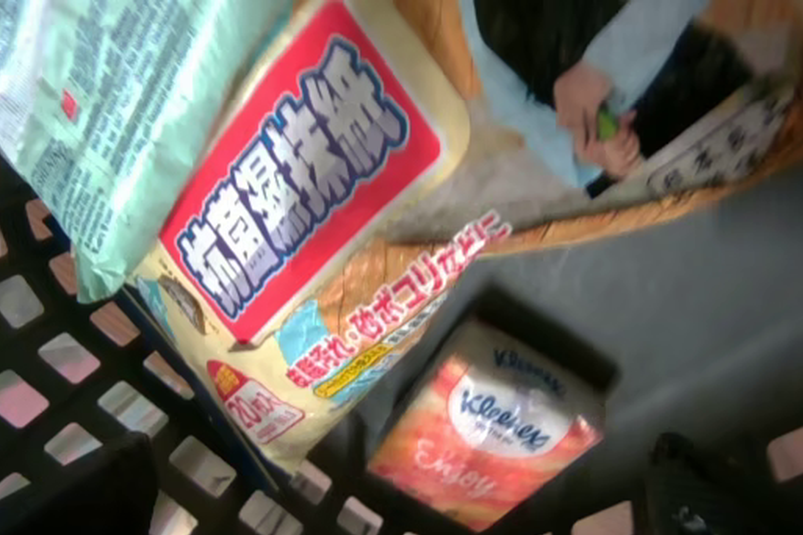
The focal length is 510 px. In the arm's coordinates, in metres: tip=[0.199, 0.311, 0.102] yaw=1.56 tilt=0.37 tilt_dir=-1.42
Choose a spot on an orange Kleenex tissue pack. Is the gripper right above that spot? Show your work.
Orange Kleenex tissue pack: at (495, 423)
Where the gripper would land: (488, 268)
Error right in the picture ≈ 0.012 m
Error up in the picture ≈ -0.038 m
Picture right, in the arm's axes = (cos(yaw), sin(yaw)) = (cos(1.56), sin(1.56)) = (0.011, 1.000)
Picture up, in the arm's axes = (-sin(yaw), cos(yaw)) = (-1.000, 0.011)
Move = error right × picture right + error up × picture up = 0.012 × (0.011, 1.000) + (-0.038) × (-1.000, 0.011) = (0.038, 0.012) m
Target = tip + move = (0.199, 0.311) + (0.038, 0.012) = (0.237, 0.323) m
Length of the move = √(0.038² + 0.012²) = 0.040 m
Lined up (within 0.02 m)? 0.040 ≥ 0.02, so no
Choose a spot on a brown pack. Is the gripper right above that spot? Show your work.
Brown pack: at (739, 108)
Where the gripper would land: (488, 268)
Error right in the picture ≈ 0.046 m
Error up in the picture ≈ 0.061 m
Picture right, in the arm's axes = (cos(yaw), sin(yaw)) = (cos(1.56), sin(1.56)) = (0.011, 1.000)
Picture up, in the arm's axes = (-sin(yaw), cos(yaw)) = (-1.000, 0.011)
Move = error right × picture right + error up × picture up = 0.046 × (0.011, 1.000) + 0.061 × (-1.000, 0.011) = (-0.060, 0.047) m
Target = tip + move = (0.199, 0.311) + (-0.060, 0.047) = (0.139, 0.358) m
Length of the move = √((-0.060)² + 0.047²) = 0.076 m
Lined up (within 0.02 m)? 0.076 ≥ 0.02, so no
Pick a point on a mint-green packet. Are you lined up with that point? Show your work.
Mint-green packet: at (111, 116)
Where the gripper would land: (488, 268)
Error right in the picture ≈ -0.072 m
Error up in the picture ≈ 0.053 m
Picture right, in the arm's axes = (cos(yaw), sin(yaw)) = (cos(1.56), sin(1.56)) = (0.011, 1.000)
Picture up, in the arm's axes = (-sin(yaw), cos(yaw)) = (-1.000, 0.011)
Move = error right × picture right + error up × picture up = -0.072 × (0.011, 1.000) + 0.053 × (-1.000, 0.011) = (-0.054, -0.071) m
Target = tip + move = (0.199, 0.311) + (-0.054, -0.071) = (0.145, 0.240) m
Length of the move = √((-0.054)² + (-0.071)²) = 0.089 m
Lined up (within 0.02 m)? 0.089 ≥ 0.02, so no
